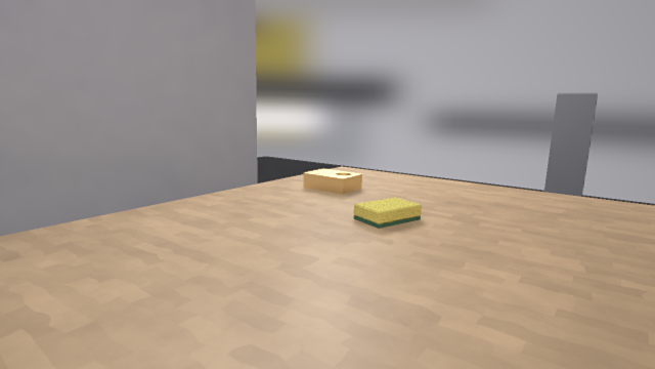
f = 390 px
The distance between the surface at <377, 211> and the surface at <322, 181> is 258 millimetres.
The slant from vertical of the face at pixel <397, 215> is 0°.
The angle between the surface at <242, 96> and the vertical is 0°.
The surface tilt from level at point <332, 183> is 90°.
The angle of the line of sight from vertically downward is 79°.
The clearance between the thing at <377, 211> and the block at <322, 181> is 147 millimetres.
